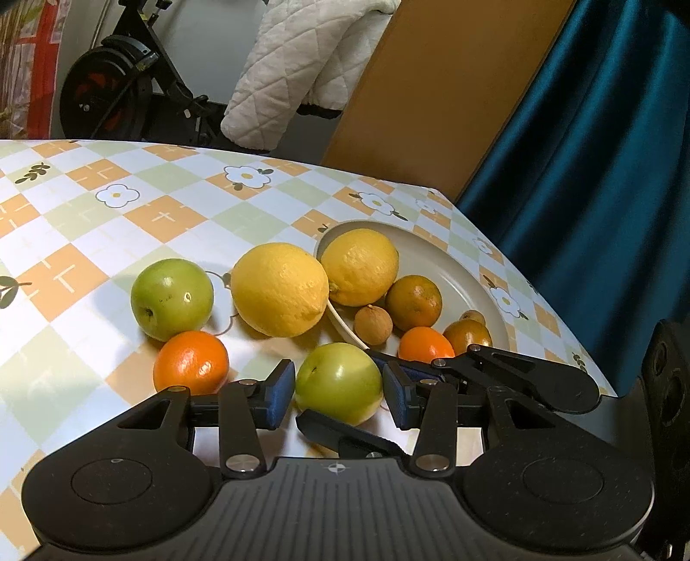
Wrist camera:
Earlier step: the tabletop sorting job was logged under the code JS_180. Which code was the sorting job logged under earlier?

The sorting job was logged under the code JS_180.

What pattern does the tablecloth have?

Checks with white flowers

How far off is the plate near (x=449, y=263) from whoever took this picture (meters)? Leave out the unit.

0.33

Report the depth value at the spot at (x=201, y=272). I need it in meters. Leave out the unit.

0.16

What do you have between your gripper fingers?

A round green fruit is between my gripper fingers.

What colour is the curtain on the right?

Dark teal blue

